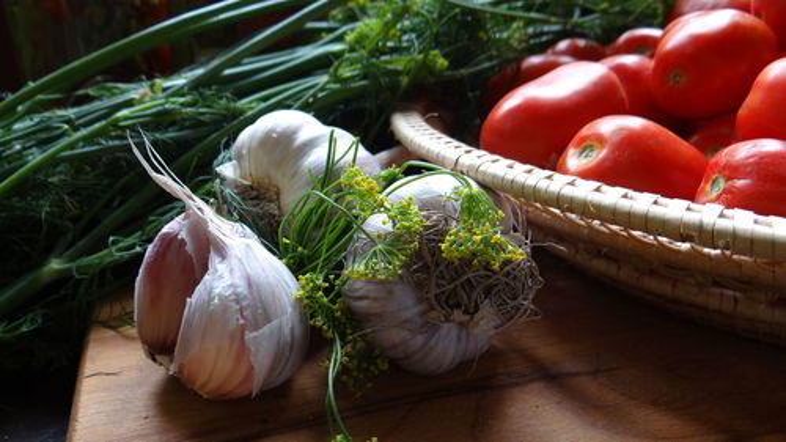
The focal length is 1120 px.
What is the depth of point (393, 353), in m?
0.43
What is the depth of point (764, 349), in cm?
46.6
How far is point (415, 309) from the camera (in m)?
0.42
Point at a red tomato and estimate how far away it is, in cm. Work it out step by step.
Pixel: (634, 156)
Edges: (568, 145), (703, 170)
Size in pixels = sqrt((703 - 568)^2 + (170 - 145)^2) = 137 px
True size: about 5.8 cm
Depth = focal length * true size / size in pixels = 1120 * 5.8 / 137 = 47.4 cm
